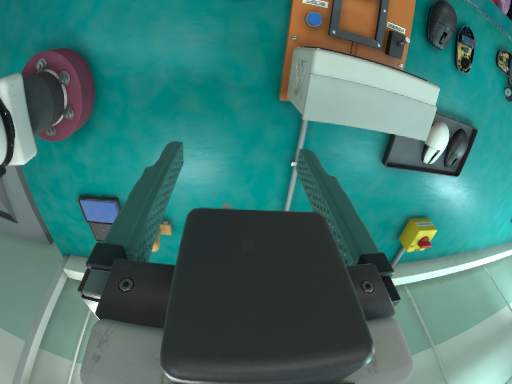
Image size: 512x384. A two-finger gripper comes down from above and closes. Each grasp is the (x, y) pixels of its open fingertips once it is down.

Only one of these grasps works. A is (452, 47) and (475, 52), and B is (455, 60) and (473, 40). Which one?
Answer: A

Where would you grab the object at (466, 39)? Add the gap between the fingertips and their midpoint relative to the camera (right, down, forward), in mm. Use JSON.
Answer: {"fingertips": [[452, 45], [475, 53]], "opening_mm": 85, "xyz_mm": [434, -297, 300]}

